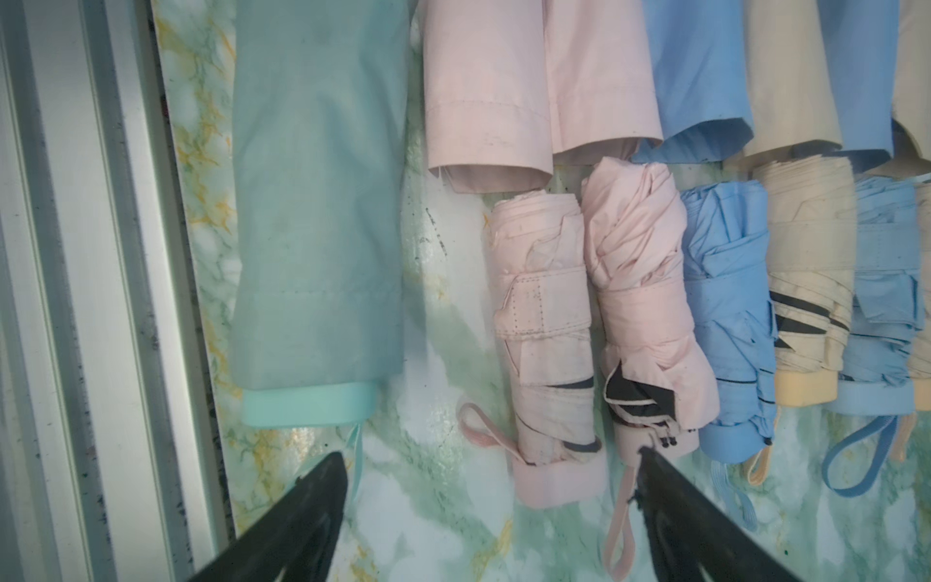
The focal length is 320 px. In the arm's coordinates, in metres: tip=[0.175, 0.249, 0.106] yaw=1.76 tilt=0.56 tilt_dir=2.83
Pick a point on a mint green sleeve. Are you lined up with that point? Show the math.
Mint green sleeve: pixel (321, 53)
Going straight down, the gripper lands at: (435, 384)
Offset right in the picture: about -0.053 m
Offset up in the picture: about 0.136 m
Picture right, in the arm's axes = (cos(yaw), sin(yaw)) = (cos(1.76), sin(1.76)) = (-0.188, 0.982)
Picture up, in the arm's axes = (-sin(yaw), cos(yaw)) = (-0.982, -0.188)
Move = offset right * picture right + offset up * picture up = -0.053 * (-0.188, 0.982) + 0.136 * (-0.982, -0.188) = (-0.124, -0.078) m
Target = tip + move = (0.175, 0.249) + (-0.124, -0.078) = (0.051, 0.171) m
Length of the move = sqrt((-0.124)^2 + (-0.078)^2) = 0.146 m
Lined up (within 0.02 m)? 0.146 >= 0.02, so no
